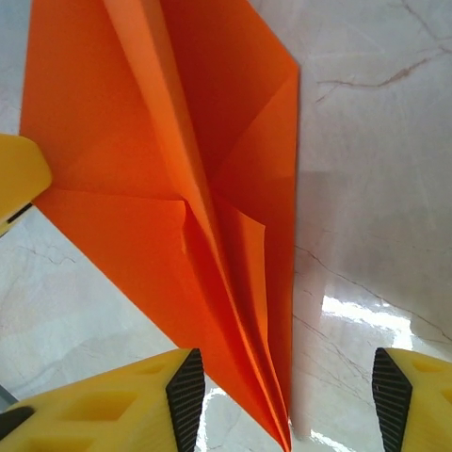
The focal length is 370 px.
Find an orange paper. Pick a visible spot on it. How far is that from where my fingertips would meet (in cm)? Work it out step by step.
Where the fingertips would meet: at (287, 366), depth ≈ 9.3 cm
Orange paper: at (159, 103), depth ≈ 11.3 cm
Forward = object depth - fingertip depth = 11.3 - 9.3 = 2.0 cm
Right of the fingertips ≈ -3.9 cm
Down from the fingertips ≈ -7.3 cm
Straight-line distance = √(forward² + right² + down²) = √(2.0² + (-3.9)² + (-7.3)²) = 8.5 cm
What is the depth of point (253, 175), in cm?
11.9
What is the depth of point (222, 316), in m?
0.128
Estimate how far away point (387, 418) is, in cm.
8.1
